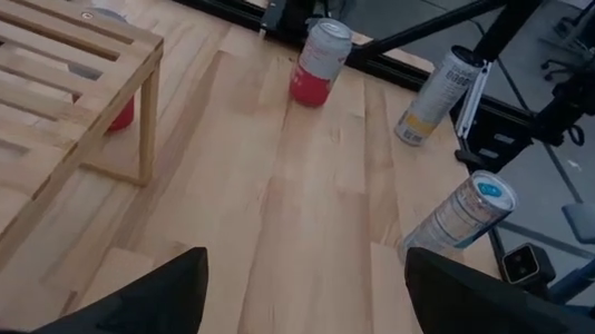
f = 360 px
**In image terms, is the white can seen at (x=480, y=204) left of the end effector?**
Nope

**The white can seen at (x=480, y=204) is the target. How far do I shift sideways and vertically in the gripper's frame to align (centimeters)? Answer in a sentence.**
Move the gripper 18.6 centimetres to the right and 6.4 centimetres down.

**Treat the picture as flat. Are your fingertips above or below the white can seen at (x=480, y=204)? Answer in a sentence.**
The fingertips appear below the white can seen at (x=480, y=204) in the picture.

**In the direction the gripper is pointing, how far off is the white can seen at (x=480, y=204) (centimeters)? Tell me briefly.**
Something like 23.2 centimetres.

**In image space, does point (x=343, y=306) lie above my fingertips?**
Nope.

